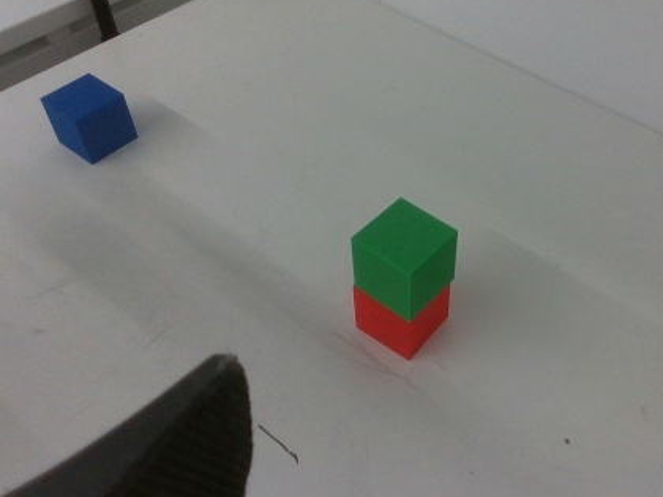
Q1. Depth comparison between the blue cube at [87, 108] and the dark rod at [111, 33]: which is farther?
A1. The dark rod, I'd say.

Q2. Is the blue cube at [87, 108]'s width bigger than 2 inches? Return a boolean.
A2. true

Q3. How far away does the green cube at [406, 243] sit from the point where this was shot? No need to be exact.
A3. Roughly 18 inches.

